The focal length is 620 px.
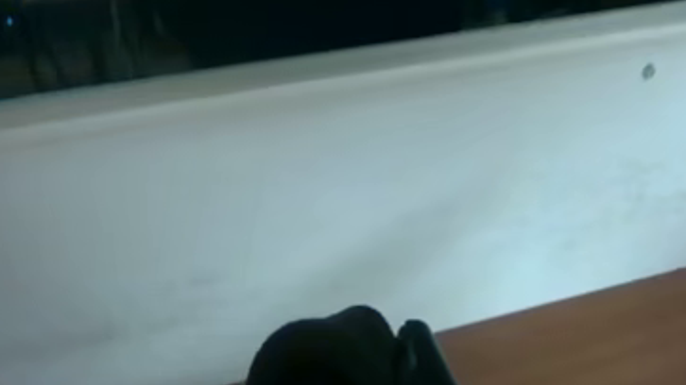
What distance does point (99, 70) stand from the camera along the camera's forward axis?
0.545 m

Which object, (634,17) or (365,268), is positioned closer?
(634,17)

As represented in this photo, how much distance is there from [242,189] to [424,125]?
200mm

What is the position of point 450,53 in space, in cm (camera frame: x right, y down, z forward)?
(11.0, -14.1, 60.8)

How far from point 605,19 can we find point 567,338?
0.408 m

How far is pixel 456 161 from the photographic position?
679 mm

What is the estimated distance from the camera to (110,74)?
549mm

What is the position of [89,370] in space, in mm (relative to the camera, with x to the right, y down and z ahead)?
(-279, 196, 722)

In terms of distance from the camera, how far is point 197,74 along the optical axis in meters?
0.565

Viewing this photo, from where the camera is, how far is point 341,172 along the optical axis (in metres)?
0.654

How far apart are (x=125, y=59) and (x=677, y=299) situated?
2.481 feet

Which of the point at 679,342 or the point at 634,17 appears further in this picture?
the point at 679,342

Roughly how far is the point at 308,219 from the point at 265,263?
7.1 centimetres

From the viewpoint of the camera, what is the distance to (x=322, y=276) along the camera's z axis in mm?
724

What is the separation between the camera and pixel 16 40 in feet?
1.696

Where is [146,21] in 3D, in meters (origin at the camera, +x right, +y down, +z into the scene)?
(-0.168, -0.147, 0.530)

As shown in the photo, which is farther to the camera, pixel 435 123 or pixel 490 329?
pixel 490 329

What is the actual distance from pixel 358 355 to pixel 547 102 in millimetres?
636

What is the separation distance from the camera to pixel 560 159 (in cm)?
71.0

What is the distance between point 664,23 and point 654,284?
389 millimetres

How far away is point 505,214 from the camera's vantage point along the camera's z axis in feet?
2.416

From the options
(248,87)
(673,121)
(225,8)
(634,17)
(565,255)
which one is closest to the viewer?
(225,8)

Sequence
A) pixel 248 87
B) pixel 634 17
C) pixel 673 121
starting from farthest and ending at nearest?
pixel 673 121, pixel 634 17, pixel 248 87
